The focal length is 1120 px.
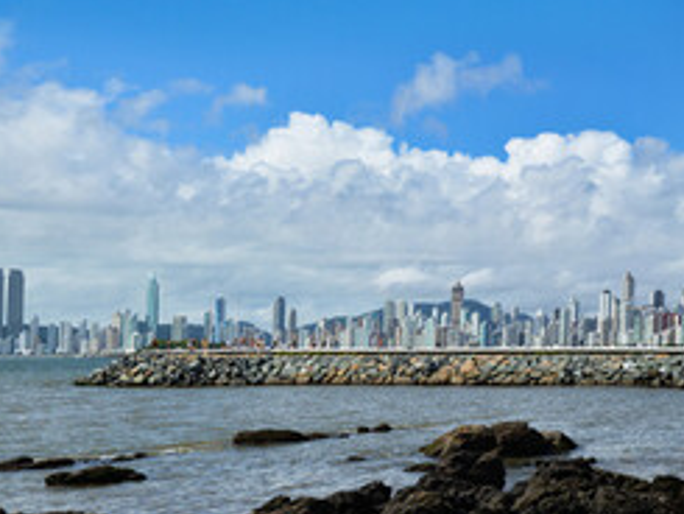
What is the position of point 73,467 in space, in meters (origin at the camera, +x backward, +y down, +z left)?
(-33.89, 6.15, 7.65)

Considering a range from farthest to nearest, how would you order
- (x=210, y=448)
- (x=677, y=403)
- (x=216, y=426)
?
1. (x=677, y=403)
2. (x=216, y=426)
3. (x=210, y=448)

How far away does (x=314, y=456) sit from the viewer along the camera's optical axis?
3571 cm

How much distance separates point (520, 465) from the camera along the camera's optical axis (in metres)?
31.4

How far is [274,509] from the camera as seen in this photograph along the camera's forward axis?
20395mm

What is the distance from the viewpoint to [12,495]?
28.3 metres

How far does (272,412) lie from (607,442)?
26643 mm

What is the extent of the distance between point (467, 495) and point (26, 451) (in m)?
24.2

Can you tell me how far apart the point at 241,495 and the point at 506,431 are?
10082 mm

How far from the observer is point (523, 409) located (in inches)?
2456

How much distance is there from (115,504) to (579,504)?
37.4 ft

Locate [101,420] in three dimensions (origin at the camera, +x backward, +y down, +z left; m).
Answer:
(-56.42, 7.96, 11.43)

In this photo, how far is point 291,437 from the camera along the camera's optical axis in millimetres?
41530

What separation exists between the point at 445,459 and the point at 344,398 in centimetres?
4872

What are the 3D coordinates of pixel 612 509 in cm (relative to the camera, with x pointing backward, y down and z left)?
(-1922, 444, -477)

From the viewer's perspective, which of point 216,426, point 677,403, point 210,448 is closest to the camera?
point 210,448

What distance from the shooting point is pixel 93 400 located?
3097 inches

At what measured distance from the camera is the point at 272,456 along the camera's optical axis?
36.0 m

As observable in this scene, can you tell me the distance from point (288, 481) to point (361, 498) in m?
8.29

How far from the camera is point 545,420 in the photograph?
5230 cm

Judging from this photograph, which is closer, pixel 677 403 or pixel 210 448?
pixel 210 448
